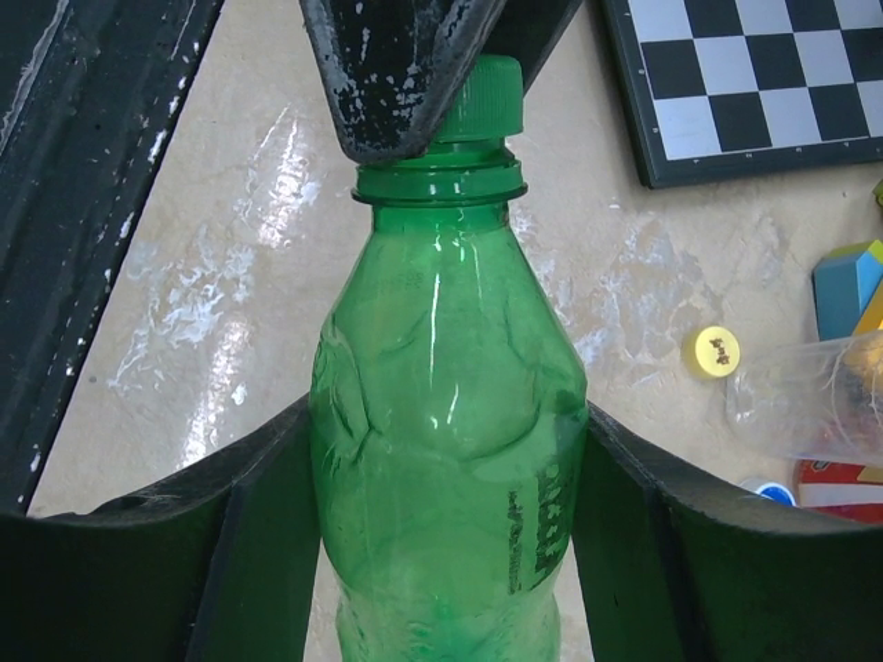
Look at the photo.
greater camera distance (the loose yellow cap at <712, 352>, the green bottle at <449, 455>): loose yellow cap
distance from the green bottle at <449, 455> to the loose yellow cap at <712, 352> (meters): 0.254
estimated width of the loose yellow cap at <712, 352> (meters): 0.031
